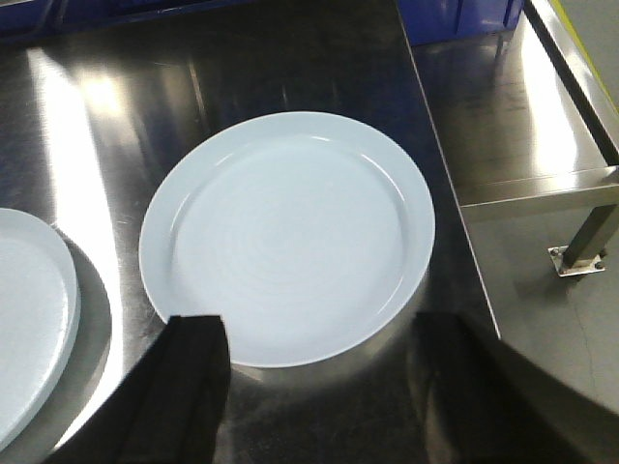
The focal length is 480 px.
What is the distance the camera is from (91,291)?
0.315 meters

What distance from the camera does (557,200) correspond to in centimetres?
79.8

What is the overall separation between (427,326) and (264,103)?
0.319m

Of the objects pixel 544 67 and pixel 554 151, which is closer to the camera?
pixel 554 151

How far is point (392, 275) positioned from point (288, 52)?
9.35 inches

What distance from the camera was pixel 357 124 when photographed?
340 mm

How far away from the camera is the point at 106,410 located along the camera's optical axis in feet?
0.260

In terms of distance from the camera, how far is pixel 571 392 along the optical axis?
0.253 feet

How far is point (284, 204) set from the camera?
329mm

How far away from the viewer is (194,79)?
0.421 metres

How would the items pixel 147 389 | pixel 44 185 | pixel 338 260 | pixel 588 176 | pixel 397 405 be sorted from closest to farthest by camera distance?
pixel 147 389, pixel 397 405, pixel 338 260, pixel 44 185, pixel 588 176

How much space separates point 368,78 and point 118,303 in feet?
0.837

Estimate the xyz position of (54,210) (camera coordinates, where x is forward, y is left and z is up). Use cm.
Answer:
(35.8, 18.6, 0.4)

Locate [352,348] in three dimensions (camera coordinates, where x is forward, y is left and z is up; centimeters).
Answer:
(27.5, -2.6, -7.6)

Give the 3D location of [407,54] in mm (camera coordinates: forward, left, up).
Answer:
(408, -84, 136)

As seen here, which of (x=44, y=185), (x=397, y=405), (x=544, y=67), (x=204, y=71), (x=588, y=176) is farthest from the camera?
(x=544, y=67)

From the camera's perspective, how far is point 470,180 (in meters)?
0.840

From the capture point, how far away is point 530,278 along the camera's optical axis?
3.415ft

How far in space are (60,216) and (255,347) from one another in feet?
0.618

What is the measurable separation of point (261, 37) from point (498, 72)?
0.694 m

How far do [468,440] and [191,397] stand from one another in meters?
0.045

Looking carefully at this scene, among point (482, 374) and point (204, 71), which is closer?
point (482, 374)

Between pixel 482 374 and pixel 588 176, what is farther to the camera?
pixel 588 176
